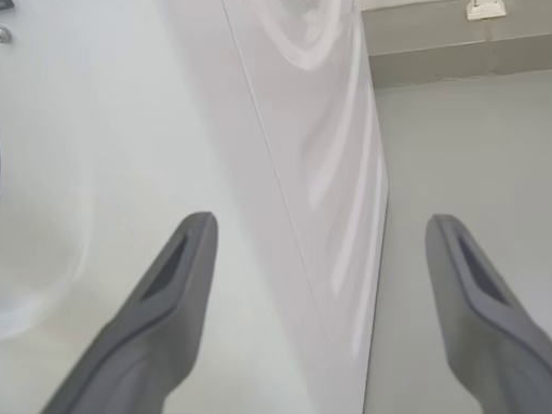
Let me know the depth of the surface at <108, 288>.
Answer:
Around 32.9 centimetres.
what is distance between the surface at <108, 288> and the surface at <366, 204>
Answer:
Best guess: 32.9 centimetres.
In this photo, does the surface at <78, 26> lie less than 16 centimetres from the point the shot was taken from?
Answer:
Nope
